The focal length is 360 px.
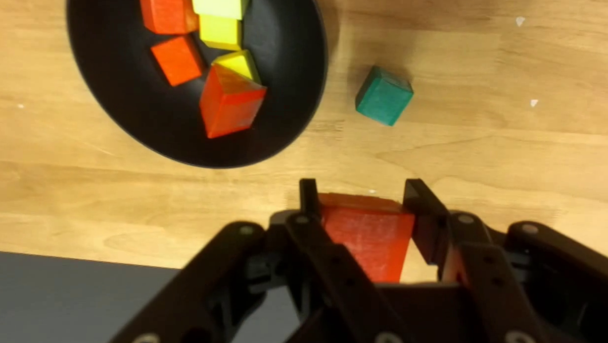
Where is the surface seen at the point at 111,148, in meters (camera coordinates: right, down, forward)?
(-0.193, -0.023, 0.363)

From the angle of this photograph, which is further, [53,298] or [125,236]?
[53,298]

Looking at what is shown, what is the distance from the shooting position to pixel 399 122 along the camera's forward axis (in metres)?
0.321

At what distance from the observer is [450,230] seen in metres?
0.121

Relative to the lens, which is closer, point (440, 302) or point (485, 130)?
point (440, 302)

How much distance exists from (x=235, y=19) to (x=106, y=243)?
12.91 inches

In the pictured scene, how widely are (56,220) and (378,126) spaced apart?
388mm

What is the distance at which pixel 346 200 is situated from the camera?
162 mm

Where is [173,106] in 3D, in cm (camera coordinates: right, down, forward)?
(-11.1, -5.5, 30.8)

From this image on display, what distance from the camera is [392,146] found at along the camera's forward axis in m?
0.335

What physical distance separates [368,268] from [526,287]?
0.060 meters

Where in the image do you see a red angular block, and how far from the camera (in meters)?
(371, 235), 0.154 meters

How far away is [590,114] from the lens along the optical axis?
0.990 feet

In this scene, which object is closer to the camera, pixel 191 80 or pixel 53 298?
pixel 191 80

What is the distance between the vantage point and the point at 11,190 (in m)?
0.408

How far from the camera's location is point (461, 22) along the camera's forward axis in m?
0.271

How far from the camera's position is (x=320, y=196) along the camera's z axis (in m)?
0.165
